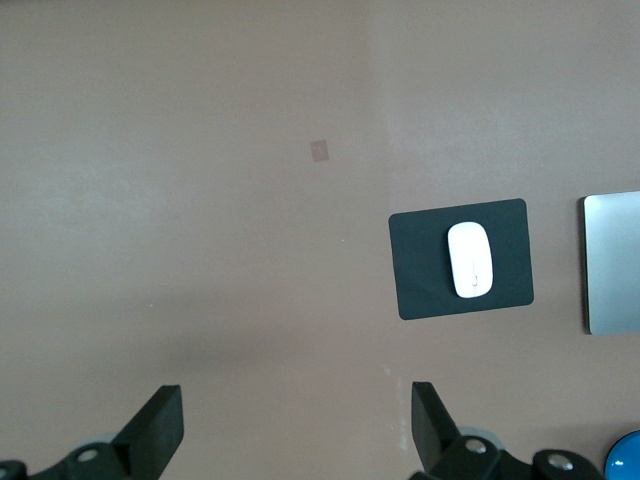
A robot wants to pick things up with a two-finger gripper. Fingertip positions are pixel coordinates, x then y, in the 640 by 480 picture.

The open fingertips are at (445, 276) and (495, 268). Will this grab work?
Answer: Yes

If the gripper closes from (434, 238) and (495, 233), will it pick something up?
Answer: Yes

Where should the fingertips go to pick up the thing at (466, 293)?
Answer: [[442, 265], [494, 254]]

